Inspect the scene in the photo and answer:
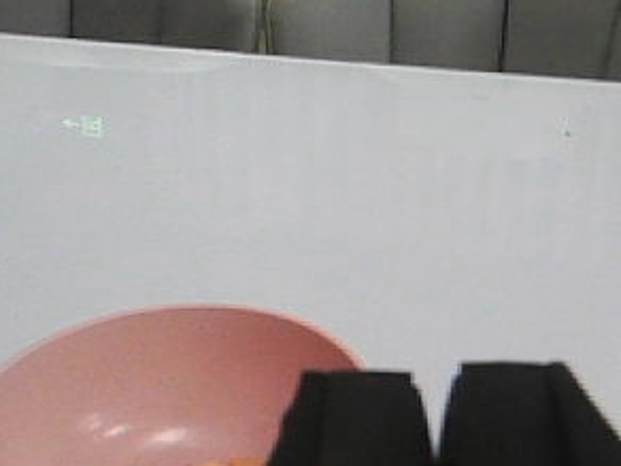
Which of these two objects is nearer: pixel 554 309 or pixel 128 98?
pixel 554 309

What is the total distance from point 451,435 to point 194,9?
3.458 ft

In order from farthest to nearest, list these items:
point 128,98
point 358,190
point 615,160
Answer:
point 128,98 > point 615,160 > point 358,190

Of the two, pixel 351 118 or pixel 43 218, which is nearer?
pixel 43 218

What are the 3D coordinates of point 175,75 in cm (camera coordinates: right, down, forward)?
(-10.8, -12.7, 85.1)

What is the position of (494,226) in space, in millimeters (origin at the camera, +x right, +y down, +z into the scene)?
(107, -3, 602)

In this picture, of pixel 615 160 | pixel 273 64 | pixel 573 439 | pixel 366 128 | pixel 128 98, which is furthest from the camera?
pixel 273 64

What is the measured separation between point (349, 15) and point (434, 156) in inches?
17.29

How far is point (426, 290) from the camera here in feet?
1.763

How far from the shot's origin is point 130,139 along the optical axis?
0.722 m

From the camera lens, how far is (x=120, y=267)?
56.3 cm

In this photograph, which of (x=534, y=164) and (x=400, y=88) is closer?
(x=534, y=164)

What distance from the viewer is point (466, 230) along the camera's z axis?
59.9 cm

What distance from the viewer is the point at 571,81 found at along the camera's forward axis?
2.766ft

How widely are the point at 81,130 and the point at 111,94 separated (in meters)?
0.077

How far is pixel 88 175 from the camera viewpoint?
0.667 m

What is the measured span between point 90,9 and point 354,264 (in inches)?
29.74

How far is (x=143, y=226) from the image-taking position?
603mm

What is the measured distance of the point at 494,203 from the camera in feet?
2.072

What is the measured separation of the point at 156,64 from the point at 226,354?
503mm

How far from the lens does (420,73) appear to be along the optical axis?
2.834 ft

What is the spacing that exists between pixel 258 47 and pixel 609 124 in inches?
17.79

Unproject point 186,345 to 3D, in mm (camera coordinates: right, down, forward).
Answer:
(-48, 43, 416)
